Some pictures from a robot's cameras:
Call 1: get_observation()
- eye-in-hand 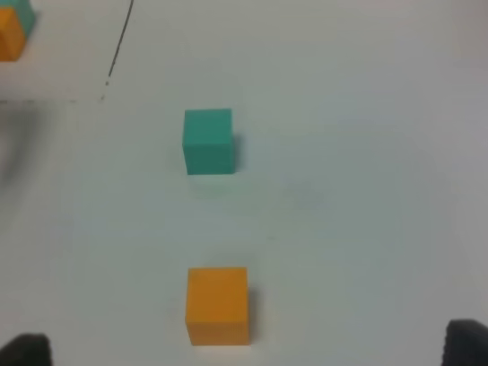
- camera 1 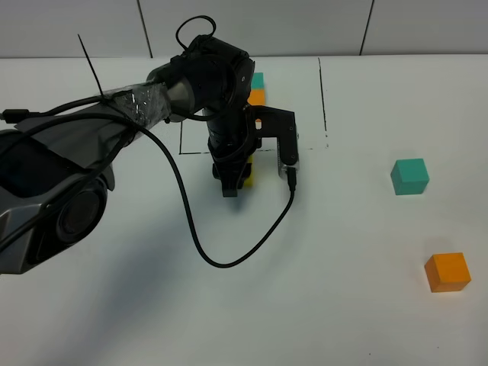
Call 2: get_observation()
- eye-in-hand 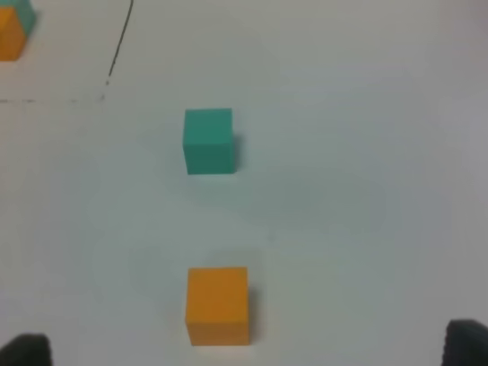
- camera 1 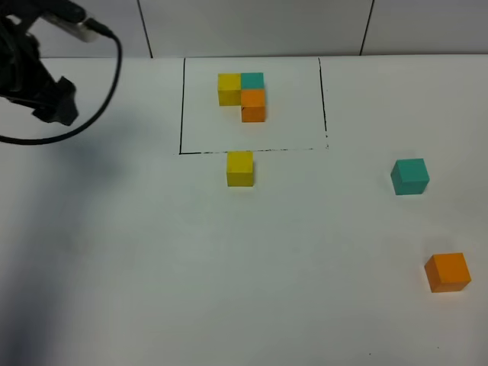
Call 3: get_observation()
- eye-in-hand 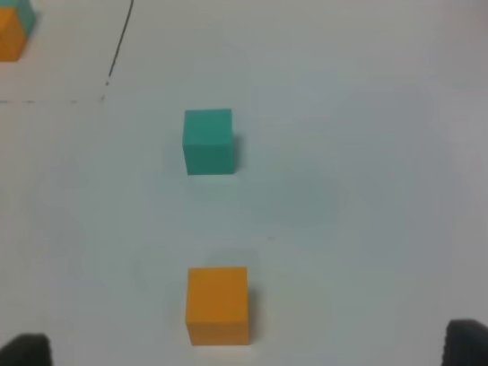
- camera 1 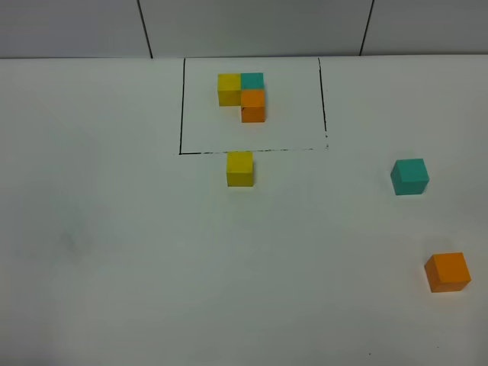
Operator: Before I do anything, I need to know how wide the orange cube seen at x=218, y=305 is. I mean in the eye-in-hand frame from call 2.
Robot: I'd estimate 4.1 centimeters.
